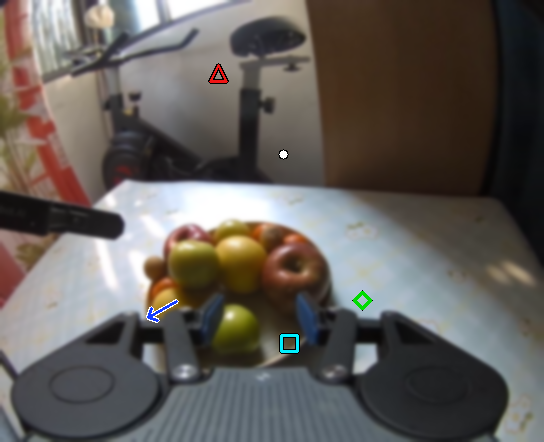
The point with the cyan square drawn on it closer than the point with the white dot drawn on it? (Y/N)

Y.

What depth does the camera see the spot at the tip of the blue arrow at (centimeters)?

About 22.3 cm.

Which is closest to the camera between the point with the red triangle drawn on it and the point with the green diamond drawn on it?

I'd say the point with the green diamond drawn on it.

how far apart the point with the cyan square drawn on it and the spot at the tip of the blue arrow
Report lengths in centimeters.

My estimate is 13.7 cm.

